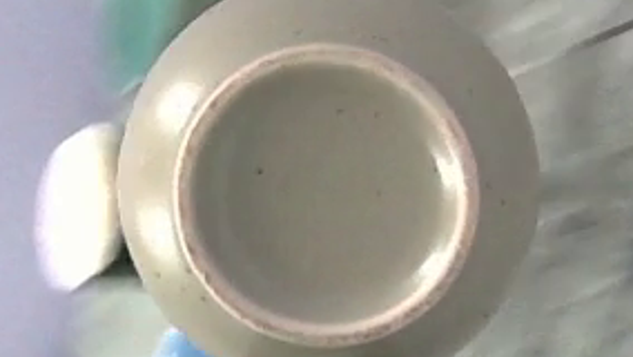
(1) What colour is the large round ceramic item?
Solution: It is a greyish beige with a few small dark specks.
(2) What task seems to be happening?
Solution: The gripper's camera seems to be close over a piece of crockery, perhaps to pick it up, but the task isn't clear.
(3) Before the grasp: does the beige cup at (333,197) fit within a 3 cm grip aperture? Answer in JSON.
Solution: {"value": false}
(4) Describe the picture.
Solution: A close view of a round, glazed ceramic piece with a raised ring, with a blurry white object to its left and a streaky grey surface to its right.
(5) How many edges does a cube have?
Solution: Twelve edges.
